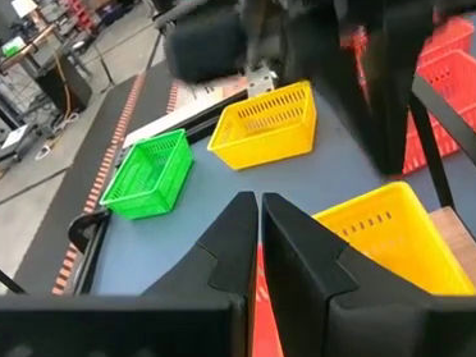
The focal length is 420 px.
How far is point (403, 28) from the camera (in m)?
0.20
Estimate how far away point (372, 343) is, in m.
0.04
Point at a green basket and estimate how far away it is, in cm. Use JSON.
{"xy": [145, 179], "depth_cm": 73.7}
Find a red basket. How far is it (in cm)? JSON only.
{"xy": [475, 88], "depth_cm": 46.1}
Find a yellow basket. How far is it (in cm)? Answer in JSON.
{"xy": [380, 222], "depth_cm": 32.2}
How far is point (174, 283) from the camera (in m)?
0.06
